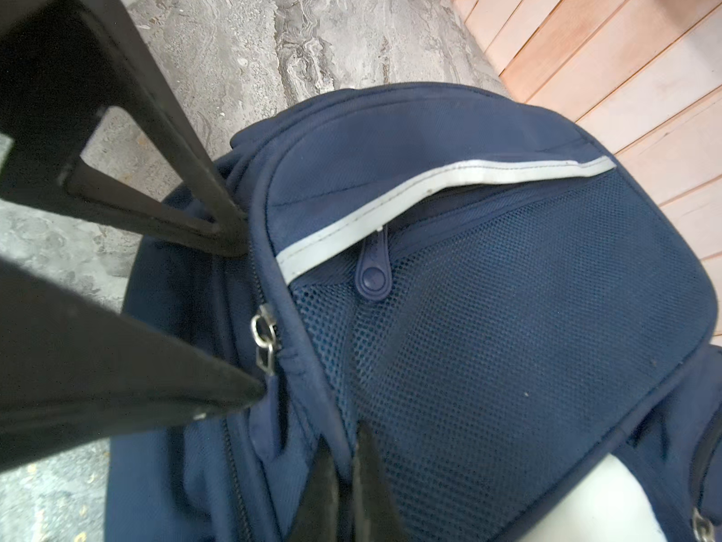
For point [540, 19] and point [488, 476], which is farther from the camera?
Depth comparison of point [540, 19] and point [488, 476]: the farther is point [540, 19].
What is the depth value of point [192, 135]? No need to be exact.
From where the picture was taken, point [192, 135] is about 91 millimeters away.
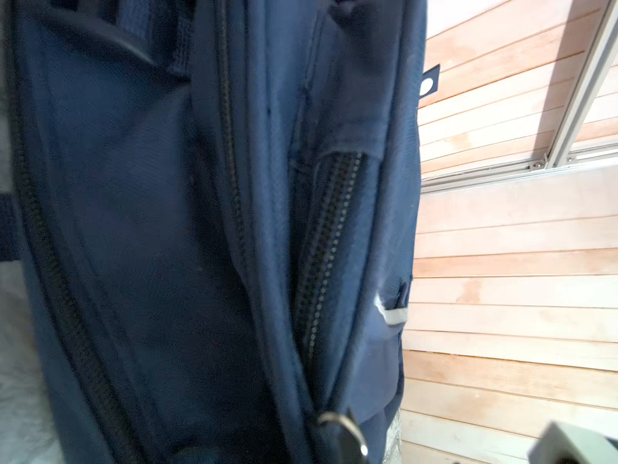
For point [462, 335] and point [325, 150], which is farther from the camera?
Depth comparison of point [462, 335] and point [325, 150]: the farther is point [462, 335].
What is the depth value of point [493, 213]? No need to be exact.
From where the picture was taken, point [493, 213] is about 703 millimeters away.
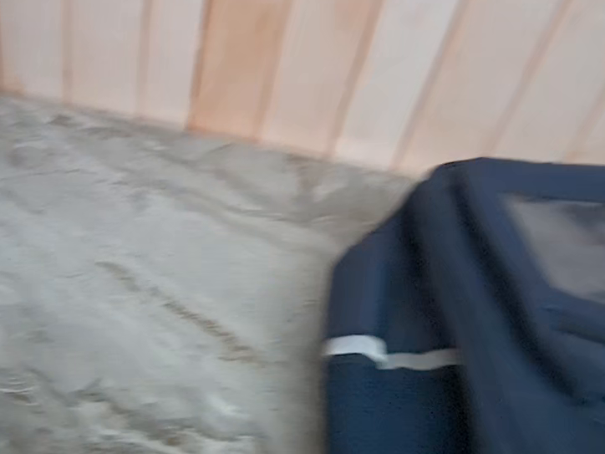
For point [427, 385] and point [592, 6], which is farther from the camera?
Depth comparison of point [427, 385] and point [592, 6]: the farther is point [592, 6].
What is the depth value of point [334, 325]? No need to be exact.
From where the picture was taken, point [334, 325] is about 298 millimeters away.
